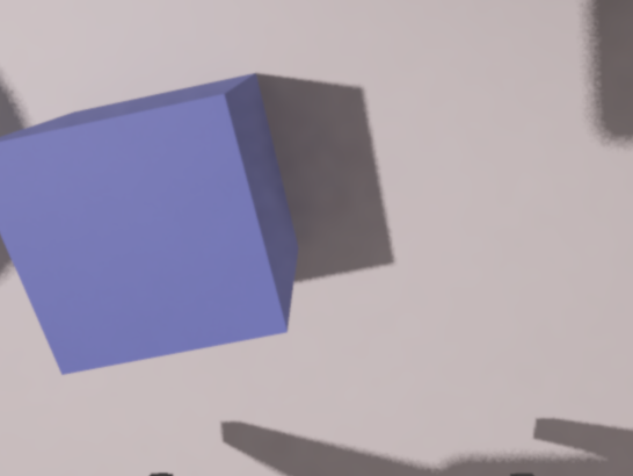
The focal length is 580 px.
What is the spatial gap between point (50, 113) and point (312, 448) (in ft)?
0.35

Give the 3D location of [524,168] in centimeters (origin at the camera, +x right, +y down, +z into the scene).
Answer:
(4.8, -1.6, 13.3)

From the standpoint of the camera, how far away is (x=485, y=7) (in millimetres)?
122

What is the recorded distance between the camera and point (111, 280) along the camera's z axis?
3.91 inches

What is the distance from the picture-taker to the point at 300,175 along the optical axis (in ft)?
0.44

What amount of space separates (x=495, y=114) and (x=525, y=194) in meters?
0.02

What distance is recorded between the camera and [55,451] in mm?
163

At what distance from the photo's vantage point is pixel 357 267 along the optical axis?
143 mm

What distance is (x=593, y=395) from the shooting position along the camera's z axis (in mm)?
154

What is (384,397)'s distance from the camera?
0.15 m

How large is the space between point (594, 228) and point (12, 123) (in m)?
0.14

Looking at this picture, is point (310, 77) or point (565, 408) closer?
point (310, 77)

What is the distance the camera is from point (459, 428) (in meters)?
0.16

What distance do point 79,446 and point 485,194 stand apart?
12.7 centimetres

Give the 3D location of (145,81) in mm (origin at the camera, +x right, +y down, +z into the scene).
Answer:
(-37, -34, 129)

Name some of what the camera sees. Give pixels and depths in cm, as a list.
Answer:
- block (146, 224): 9.6 cm
